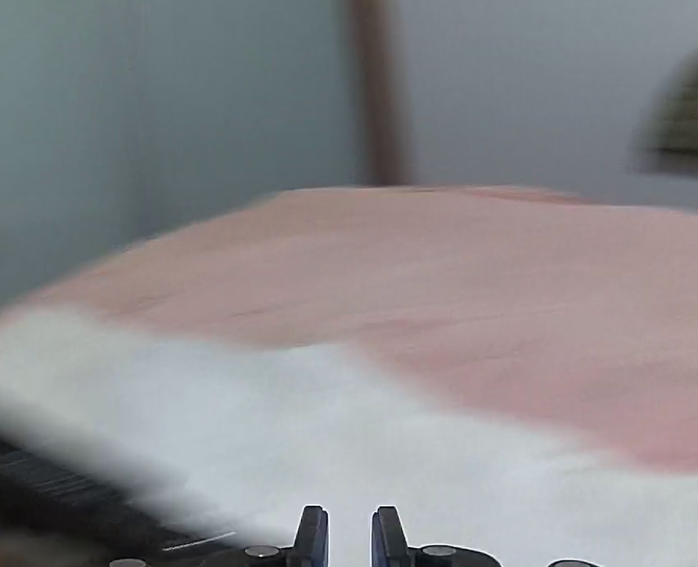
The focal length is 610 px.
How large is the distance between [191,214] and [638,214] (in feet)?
2.93

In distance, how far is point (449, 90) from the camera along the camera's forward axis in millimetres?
1597

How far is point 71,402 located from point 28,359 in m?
0.13

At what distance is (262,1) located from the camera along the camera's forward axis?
135.1 centimetres

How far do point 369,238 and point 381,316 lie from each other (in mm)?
196

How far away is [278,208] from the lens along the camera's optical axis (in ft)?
2.84

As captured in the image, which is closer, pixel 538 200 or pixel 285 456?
pixel 285 456

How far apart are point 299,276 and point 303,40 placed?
42.27 inches

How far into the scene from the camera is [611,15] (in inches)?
49.70

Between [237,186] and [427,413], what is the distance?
3.652 feet

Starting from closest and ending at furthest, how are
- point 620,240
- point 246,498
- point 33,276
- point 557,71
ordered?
1. point 246,498
2. point 620,240
3. point 33,276
4. point 557,71

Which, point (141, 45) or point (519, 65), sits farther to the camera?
point (519, 65)

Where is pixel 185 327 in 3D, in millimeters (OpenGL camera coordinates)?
(-146, -37, -534)

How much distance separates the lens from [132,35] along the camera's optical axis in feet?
3.55

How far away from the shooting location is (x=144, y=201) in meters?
1.15

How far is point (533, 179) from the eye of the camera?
5.049 feet

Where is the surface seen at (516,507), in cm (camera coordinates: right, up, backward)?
(7.4, -9.6, -24.7)

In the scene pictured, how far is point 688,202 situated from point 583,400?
119.1 cm

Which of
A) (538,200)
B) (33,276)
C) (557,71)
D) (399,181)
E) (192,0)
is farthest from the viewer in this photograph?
(399,181)

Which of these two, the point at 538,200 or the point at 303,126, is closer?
the point at 538,200

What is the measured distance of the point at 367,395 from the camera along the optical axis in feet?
1.13

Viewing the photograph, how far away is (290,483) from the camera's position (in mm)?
288

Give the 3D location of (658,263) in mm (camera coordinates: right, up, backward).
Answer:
(286, 28, -521)
